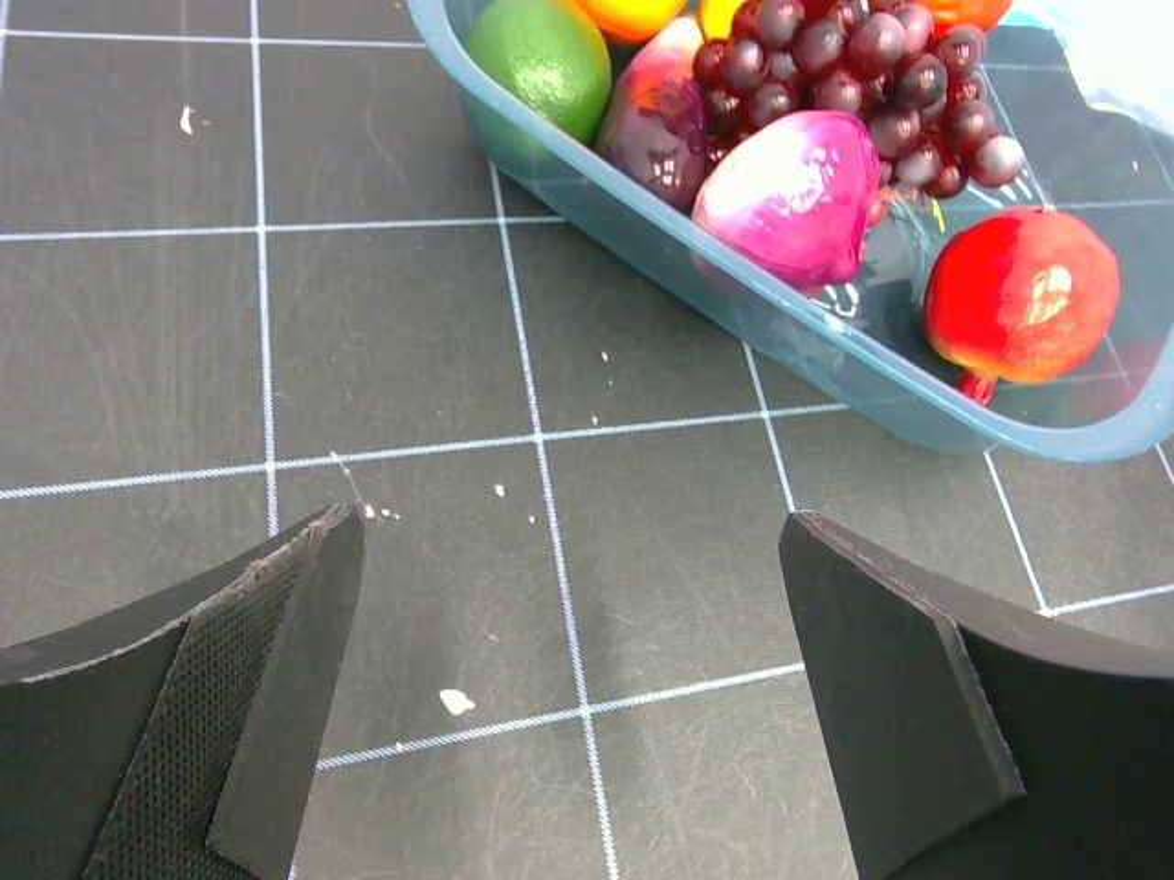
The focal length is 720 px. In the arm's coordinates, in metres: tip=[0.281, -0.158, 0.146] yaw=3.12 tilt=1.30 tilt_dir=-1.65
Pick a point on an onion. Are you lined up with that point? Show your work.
Onion: pixel (793, 193)
Spot straight below the gripper: (506, 635)
Offset right in the image ≈ 0.087 m
Offset up in the image ≈ 0.141 m
Image right, in the arm's axes = (cos(yaw), sin(yaw)) = (cos(3.12), sin(3.12)) = (-1.000, 0.022)
Image up, in the arm's axes = (-sin(yaw), cos(yaw)) = (-0.022, -1.000)
Move = offset right × image right + offset up × image up = 0.087 × (-1.000, 0.022) + 0.141 × (-0.022, -1.000) = (-0.090, -0.139) m
New position = tip + move = (0.281, -0.158) + (-0.090, -0.139) = (0.191, -0.297) m
Distance to move = √((-0.090)² + (-0.139)²) = 0.166 m
Lined up (within 0.02 m)? 0.166 ≥ 0.02, so no
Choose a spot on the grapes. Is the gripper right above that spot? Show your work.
Grapes: pixel (855, 87)
Spot straight below the gripper: (506, 635)
Offset right in the image ≈ 0.119 m
Offset up in the image ≈ 0.198 m
Image right, in the arm's axes = (cos(yaw), sin(yaw)) = (cos(3.12), sin(3.12)) = (-1.000, 0.022)
Image up, in the arm's axes = (-sin(yaw), cos(yaw)) = (-0.022, -1.000)
Move = offset right × image right + offset up × image up = 0.119 × (-1.000, 0.022) + 0.198 × (-0.022, -1.000) = (-0.123, -0.195) m
New position = tip + move = (0.281, -0.158) + (-0.123, -0.195) = (0.158, -0.353) m
Distance to move = √((-0.123)² + (-0.195)²) = 0.231 m
Lined up (within 0.02 m)? 0.231 ≥ 0.02, so no
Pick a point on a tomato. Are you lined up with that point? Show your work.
Tomato: pixel (1020, 294)
Spot straight below the gripper: (506, 635)
Offset right in the image ≈ 0.199 m
Offset up in the image ≈ 0.131 m
Image right, in the arm's axes = (cos(yaw), sin(yaw)) = (cos(3.12), sin(3.12)) = (-1.000, 0.022)
Image up, in the arm's axes = (-sin(yaw), cos(yaw)) = (-0.022, -1.000)
Move = offset right × image right + offset up × image up = 0.199 × (-1.000, 0.022) + 0.131 × (-0.022, -1.000) = (-0.202, -0.127) m
New position = tip + move = (0.281, -0.158) + (-0.202, -0.127) = (0.079, -0.285) m
Distance to move = √((-0.202)² + (-0.127)²) = 0.239 m
Lined up (within 0.02 m)? 0.239 ≥ 0.02, so no
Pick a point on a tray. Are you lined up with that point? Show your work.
Tray: pixel (890, 376)
Spot straight below the gripper: (506, 635)
Offset right in the image ≈ 0.125 m
Offset up in the image ≈ 0.082 m
Image right, in the arm's axes = (cos(yaw), sin(yaw)) = (cos(3.12), sin(3.12)) = (-1.000, 0.022)
Image up, in the arm's axes = (-sin(yaw), cos(yaw)) = (-0.022, -1.000)
Move = offset right × image right + offset up × image up = 0.125 × (-1.000, 0.022) + 0.082 × (-0.022, -1.000) = (-0.127, -0.079) m
New position = tip + move = (0.281, -0.158) + (-0.127, -0.079) = (0.154, -0.237) m
Distance to move = √((-0.127)² + (-0.079)²) = 0.150 m
Lined up (within 0.02 m)? 0.150 ≥ 0.02, so no
